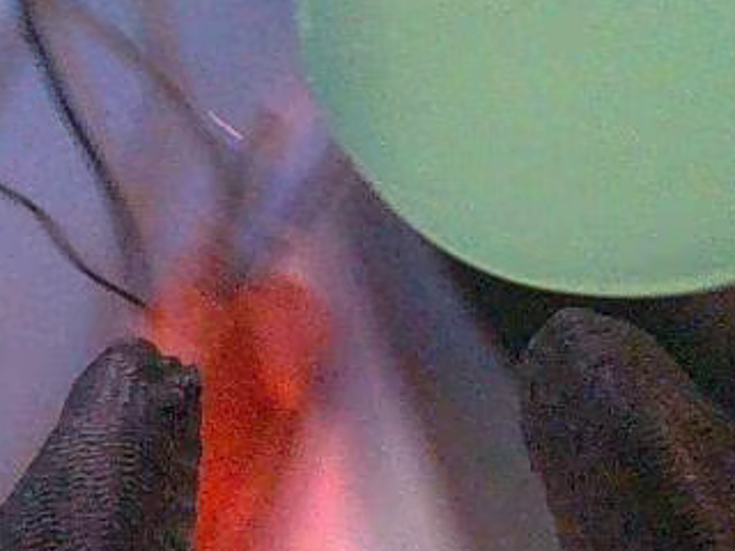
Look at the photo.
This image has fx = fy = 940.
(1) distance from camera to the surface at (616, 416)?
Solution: approx. 8.2 cm
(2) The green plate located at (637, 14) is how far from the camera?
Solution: approx. 22.8 cm
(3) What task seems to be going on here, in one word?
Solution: Grasping
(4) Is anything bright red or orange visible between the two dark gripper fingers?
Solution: Yes, there is a blurry red-orange shape between them.
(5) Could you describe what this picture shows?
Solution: Two dark, ridged gripper fingers reach toward a blurry red-orange shape, with thin dark wire-like lines at the left and a smooth, round-edged pale green object at the upper right.
